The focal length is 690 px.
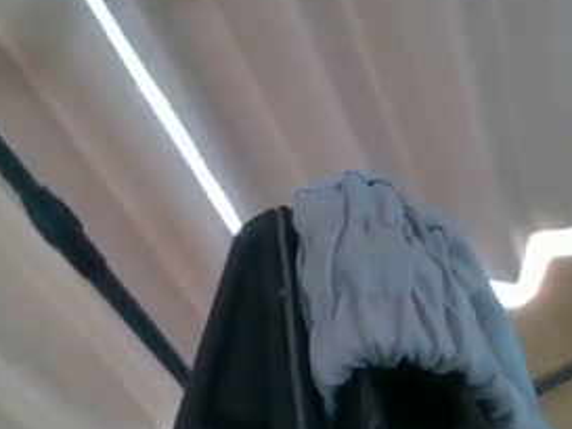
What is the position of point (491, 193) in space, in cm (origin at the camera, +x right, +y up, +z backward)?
(33.7, 3.4, -115.6)

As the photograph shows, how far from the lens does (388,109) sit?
978 mm

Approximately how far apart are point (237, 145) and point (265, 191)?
99mm

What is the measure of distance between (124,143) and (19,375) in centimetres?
43.2

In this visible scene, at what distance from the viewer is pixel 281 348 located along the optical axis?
0.340 ft

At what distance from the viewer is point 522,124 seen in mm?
1084

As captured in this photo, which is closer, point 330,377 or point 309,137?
point 330,377

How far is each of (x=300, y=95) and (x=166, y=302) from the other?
1.312 ft

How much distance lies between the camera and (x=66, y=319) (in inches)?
40.52

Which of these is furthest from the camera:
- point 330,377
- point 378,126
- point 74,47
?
point 378,126

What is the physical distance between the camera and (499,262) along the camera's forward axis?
4.197ft

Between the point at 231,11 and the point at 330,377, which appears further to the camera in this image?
the point at 231,11

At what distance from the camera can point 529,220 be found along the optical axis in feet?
4.056

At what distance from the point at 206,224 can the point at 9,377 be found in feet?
1.309

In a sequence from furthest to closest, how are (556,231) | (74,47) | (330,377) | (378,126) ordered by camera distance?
(556,231) > (378,126) > (74,47) > (330,377)

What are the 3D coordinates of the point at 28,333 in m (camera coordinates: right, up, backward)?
(-0.389, -0.179, -1.001)

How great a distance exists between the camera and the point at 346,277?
0.108 metres

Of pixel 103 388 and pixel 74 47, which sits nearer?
pixel 74 47

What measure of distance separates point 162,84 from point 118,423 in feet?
2.275

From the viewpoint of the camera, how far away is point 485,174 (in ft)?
3.687

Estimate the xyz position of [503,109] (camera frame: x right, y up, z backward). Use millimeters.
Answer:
(323, 155, -1053)

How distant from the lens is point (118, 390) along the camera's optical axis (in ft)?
3.933

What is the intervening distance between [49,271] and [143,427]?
481 millimetres
